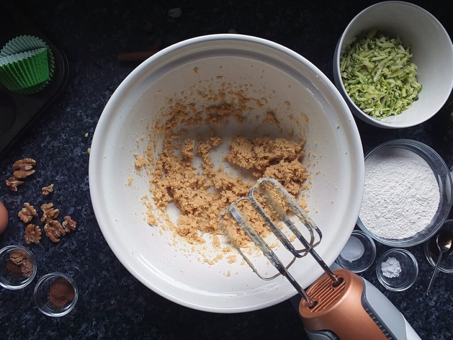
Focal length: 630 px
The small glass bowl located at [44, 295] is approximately 5.5 cm in width.
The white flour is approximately 11.1 cm in width.
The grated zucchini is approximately 10.6 cm in width.
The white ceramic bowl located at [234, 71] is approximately 29.8 cm in width.
